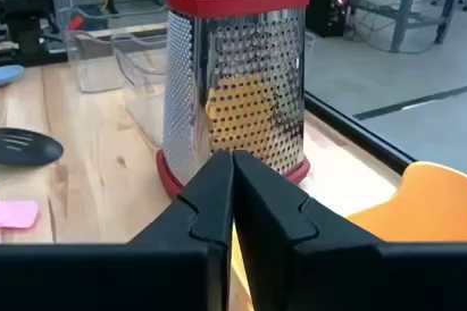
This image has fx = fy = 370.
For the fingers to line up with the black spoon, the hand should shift 23.8 centimetres left.
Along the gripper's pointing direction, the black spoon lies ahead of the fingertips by 28.5 centimetres.
